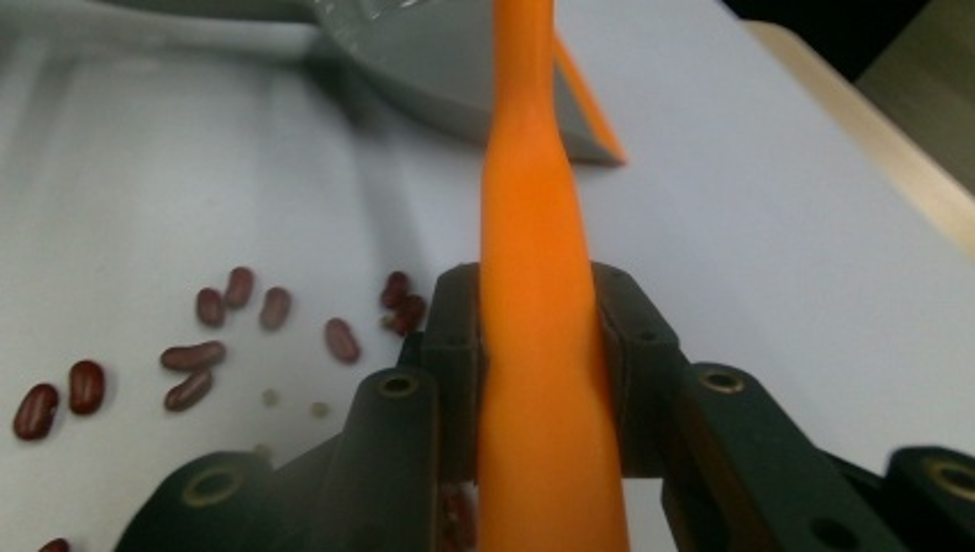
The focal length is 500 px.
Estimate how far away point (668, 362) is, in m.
0.073
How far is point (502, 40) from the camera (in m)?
0.095
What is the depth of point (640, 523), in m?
0.146
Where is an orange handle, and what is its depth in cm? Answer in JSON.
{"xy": [553, 511], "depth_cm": 6.4}
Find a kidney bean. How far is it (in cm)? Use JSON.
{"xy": [37, 405], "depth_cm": 13.6}
